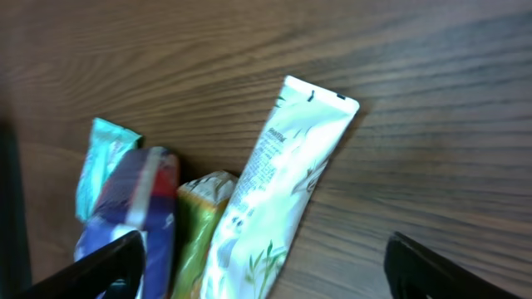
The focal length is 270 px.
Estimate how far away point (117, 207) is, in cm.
16.4
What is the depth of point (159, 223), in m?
0.161
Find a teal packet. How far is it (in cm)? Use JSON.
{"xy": [113, 139], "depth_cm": 29.9}
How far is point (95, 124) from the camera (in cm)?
32.8
